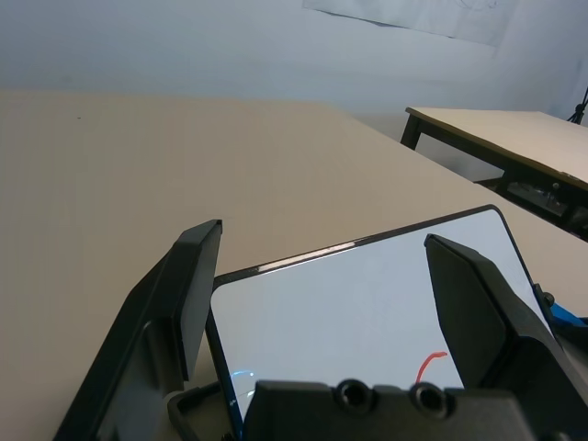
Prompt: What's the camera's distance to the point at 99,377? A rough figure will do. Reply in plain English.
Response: That's 64mm.

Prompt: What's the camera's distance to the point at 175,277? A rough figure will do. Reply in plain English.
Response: That's 88mm.

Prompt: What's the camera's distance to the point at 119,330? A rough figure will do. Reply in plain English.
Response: That's 73mm.

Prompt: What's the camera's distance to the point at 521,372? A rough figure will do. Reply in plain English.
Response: That's 80mm.

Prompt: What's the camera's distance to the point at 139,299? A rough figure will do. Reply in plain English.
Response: That's 81mm.

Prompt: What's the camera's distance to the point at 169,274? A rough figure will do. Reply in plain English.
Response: That's 89mm.

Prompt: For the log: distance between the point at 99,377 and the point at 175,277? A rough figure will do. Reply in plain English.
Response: Roughly 29mm in a straight line.

